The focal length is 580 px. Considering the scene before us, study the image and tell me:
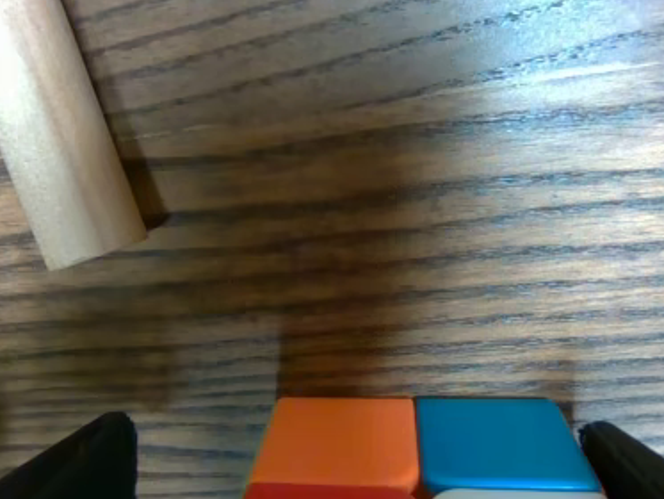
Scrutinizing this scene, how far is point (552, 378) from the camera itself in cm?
9.9

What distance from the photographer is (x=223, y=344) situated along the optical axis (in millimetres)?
104

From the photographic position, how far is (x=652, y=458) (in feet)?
0.247

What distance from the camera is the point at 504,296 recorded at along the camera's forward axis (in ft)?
0.316

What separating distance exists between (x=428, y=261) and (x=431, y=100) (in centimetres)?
2.6

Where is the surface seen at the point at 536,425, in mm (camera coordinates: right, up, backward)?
(33, -28, -92)

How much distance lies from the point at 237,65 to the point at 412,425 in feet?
0.210

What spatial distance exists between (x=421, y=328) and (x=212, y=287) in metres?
0.037

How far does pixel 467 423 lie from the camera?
0.093m

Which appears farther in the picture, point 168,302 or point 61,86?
point 168,302

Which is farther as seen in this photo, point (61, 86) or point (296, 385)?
point (296, 385)

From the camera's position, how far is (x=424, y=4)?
87mm

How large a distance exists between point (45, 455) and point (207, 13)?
0.222ft

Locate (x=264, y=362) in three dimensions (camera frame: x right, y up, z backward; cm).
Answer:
(-1.2, -2.0, -10.4)

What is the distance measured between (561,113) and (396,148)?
1.04 inches

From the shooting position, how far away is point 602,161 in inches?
3.52

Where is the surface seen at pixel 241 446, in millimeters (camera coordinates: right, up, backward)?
(-17, -36, -108)

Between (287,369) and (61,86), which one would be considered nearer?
(61,86)

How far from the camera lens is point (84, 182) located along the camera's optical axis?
8.2 centimetres

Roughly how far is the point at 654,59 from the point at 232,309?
3.11 inches

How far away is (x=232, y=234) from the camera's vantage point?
99 millimetres
